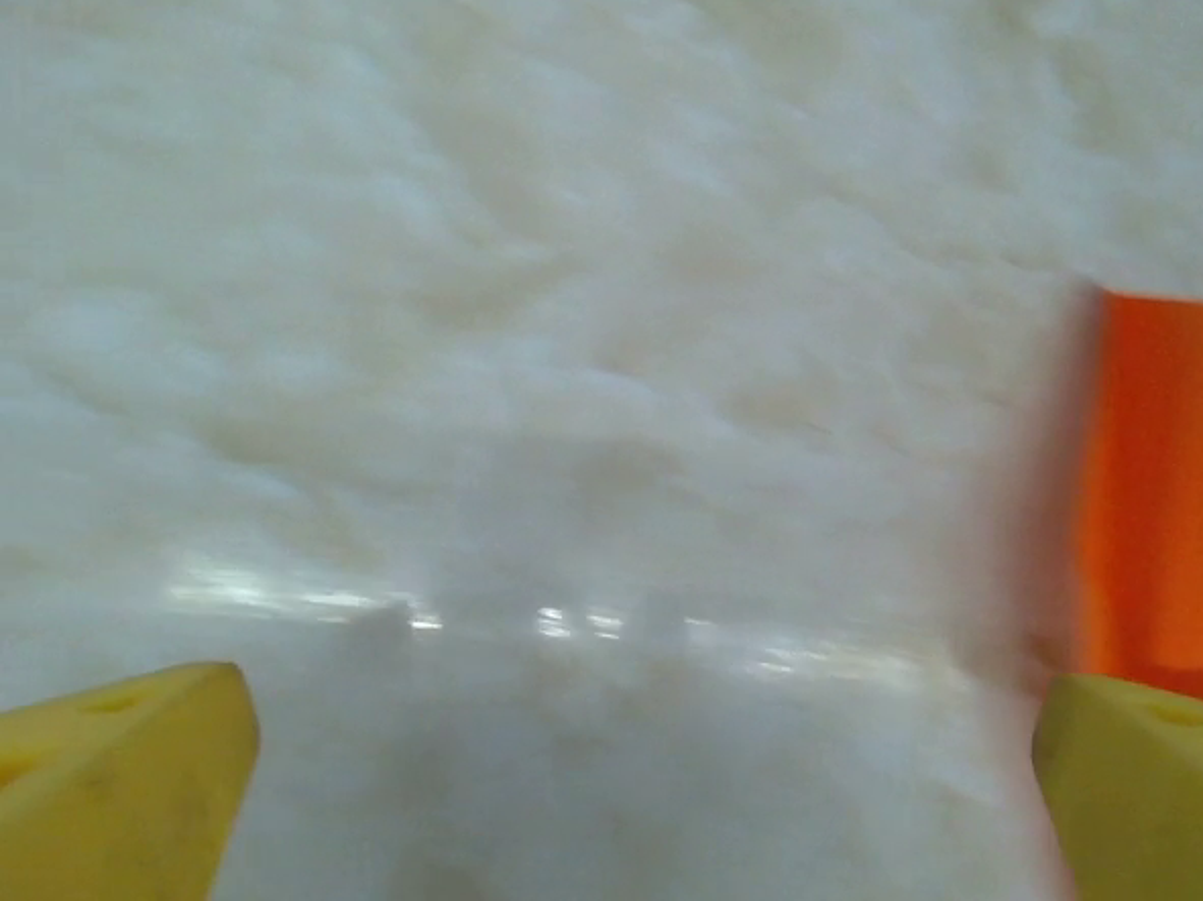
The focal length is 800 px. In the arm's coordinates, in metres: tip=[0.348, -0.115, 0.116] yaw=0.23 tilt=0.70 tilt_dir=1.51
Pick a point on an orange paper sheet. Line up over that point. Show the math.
Orange paper sheet: at (1191, 509)
Where the gripper would land: (542, 647)
Error right in the image ≈ 0.166 m
Error up in the image ≈ 0.035 m
Image right, in the arm's axes = (cos(yaw), sin(yaw)) = (cos(0.23), sin(0.23)) = (0.974, 0.228)
Image up, in the arm's axes = (-sin(yaw), cos(yaw)) = (-0.228, 0.974)
Move = error right · image right + error up · image up = 0.166 · (0.974, 0.228) + 0.035 · (-0.228, 0.974) = (0.154, 0.072) m
New position = tip + move = (0.348, -0.115) + (0.154, 0.072) = (0.502, -0.043) m
Length of the move = √(0.154² + 0.072²) = 0.170 m
Already lined up (within 0.02 m)? 0.170 ≥ 0.02, so no
